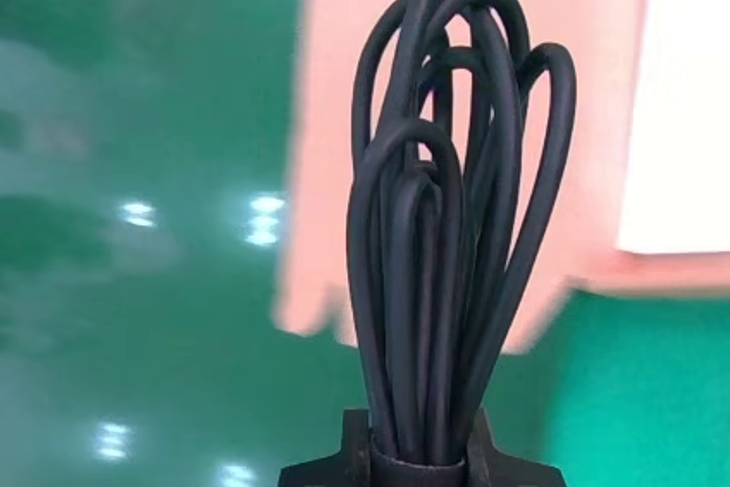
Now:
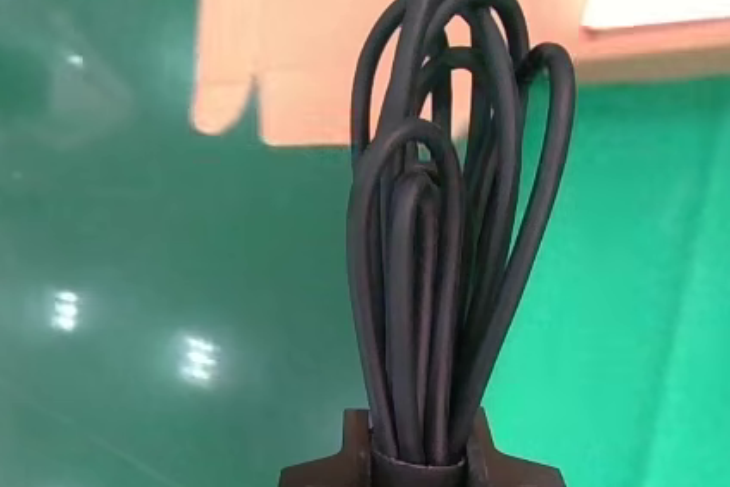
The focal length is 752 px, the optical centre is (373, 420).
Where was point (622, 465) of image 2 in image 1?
out of view
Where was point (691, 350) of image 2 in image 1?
out of view
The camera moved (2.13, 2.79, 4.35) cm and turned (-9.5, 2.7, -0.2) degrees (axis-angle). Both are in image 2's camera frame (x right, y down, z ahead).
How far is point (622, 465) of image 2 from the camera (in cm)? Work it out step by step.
Match in image 1: out of view, so can't triangulate
Depth ≈ 37.9 cm
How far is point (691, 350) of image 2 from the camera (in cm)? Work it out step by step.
Match in image 1: out of view, so can't triangulate
Depth ≈ 35.0 cm
